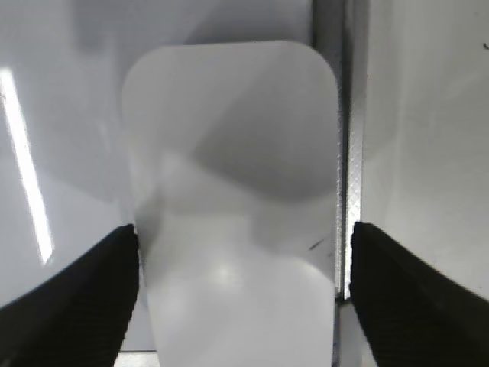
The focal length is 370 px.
**Question:** sideways and vertical correction to aim the gripper at the eraser seen at (229, 152)? Use m. Count right and up as positive.
**Answer:** -0.004, +0.032

